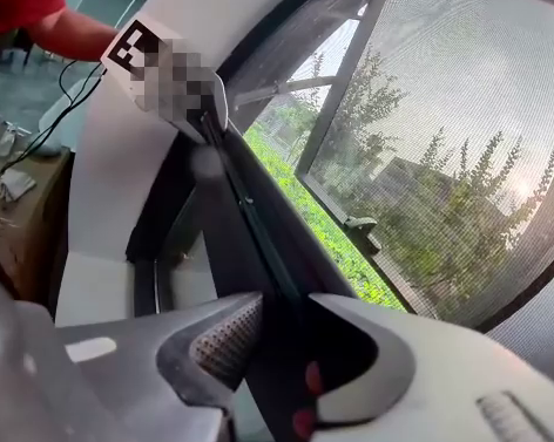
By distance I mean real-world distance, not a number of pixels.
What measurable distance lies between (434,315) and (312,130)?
61.2cm

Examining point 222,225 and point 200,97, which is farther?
point 200,97

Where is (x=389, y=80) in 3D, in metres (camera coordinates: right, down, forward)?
(0.287, -0.358, 0.332)

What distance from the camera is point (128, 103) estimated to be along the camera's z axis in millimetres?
303

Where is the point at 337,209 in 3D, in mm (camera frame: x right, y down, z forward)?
(179, -34, 512)

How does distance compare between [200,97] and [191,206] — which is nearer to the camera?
[200,97]

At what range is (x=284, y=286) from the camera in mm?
112

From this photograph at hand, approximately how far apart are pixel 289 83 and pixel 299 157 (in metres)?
0.249

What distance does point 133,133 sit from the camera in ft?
1.169

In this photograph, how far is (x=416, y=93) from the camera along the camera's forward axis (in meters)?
0.287

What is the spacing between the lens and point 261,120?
0.477 metres

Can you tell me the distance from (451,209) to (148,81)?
555 mm

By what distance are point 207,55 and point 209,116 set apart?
239 millimetres

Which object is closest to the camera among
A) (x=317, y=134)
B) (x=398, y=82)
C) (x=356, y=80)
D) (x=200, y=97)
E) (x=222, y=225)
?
(x=222, y=225)

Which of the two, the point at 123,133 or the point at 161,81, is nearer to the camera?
the point at 161,81

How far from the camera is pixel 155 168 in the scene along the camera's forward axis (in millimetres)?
448

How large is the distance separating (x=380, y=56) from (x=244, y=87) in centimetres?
38.2

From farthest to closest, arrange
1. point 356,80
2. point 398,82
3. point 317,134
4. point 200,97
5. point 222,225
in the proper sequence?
point 317,134, point 356,80, point 398,82, point 200,97, point 222,225

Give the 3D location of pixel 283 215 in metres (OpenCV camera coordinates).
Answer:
(0.005, -0.004, 0.127)

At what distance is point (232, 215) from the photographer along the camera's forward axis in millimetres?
149

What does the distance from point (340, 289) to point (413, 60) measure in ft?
1.754

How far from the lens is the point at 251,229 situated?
0.441ft

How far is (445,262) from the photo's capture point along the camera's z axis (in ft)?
0.925
